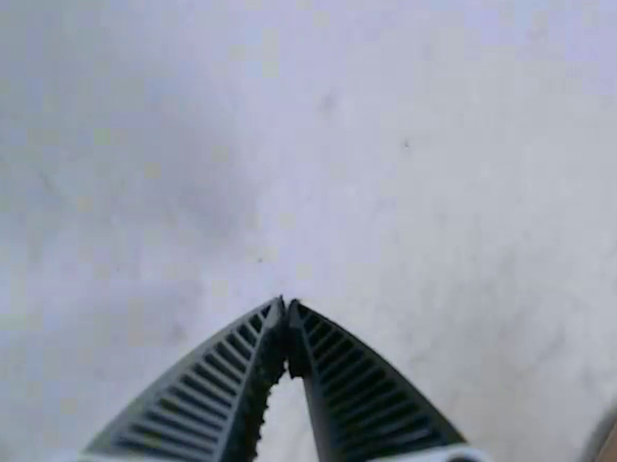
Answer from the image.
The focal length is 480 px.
the surface at 314,89 depth estimate (inches):
5.5
true distance the surface at 206,65 to the surface at 224,228 (inches):
1.8
the surface at 224,228 camera depth (inches):
5.6
3D distance between the surface at 354,106 and the surface at 42,294 (inches):
4.2
